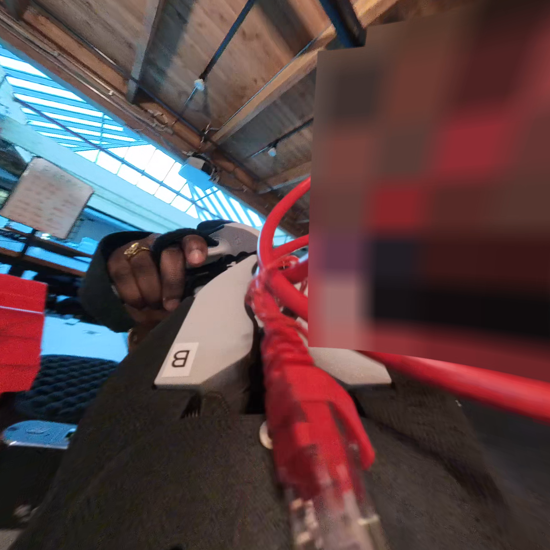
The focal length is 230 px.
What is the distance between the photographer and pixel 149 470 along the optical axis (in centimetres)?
4.4

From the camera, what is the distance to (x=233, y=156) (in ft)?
14.118

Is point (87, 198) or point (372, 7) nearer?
point (87, 198)

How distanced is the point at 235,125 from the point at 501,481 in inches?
150.88

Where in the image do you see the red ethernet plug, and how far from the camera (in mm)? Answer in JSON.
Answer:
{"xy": [324, 464], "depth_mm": 45}

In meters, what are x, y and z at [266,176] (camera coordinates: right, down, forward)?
(-0.161, -1.946, 4.563)

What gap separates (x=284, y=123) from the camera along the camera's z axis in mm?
3214

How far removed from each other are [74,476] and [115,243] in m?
0.186

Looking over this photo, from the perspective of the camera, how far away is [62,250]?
221.1cm

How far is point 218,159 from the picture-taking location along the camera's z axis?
14.125 feet

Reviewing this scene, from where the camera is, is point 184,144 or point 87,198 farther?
point 184,144

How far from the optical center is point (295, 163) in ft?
12.866

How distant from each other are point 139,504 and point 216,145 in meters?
4.225

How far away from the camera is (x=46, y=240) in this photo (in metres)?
2.145

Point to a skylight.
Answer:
[125, 154]

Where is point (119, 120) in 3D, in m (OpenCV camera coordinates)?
(-2.356, -2.330, 3.486)

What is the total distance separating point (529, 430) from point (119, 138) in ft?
21.421

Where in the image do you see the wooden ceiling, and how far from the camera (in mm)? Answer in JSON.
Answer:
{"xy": [208, 59], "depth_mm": 2710}

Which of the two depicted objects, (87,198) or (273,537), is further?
(87,198)

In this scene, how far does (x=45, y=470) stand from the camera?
14.4cm
